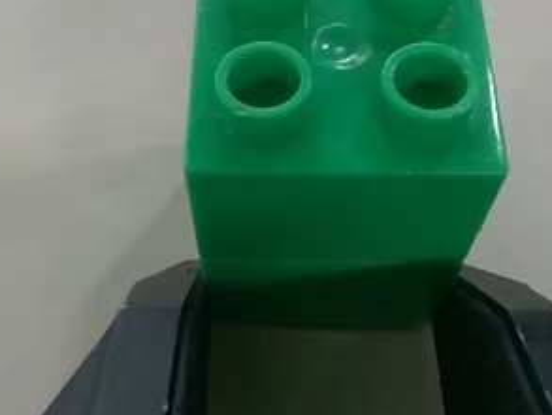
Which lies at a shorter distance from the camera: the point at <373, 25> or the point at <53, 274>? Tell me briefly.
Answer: The point at <373, 25> is closer to the camera.
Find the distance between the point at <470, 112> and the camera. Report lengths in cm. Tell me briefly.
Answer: It's about 7.2 cm away.
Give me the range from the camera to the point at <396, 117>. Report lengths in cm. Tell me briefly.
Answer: It's about 7.1 cm away.
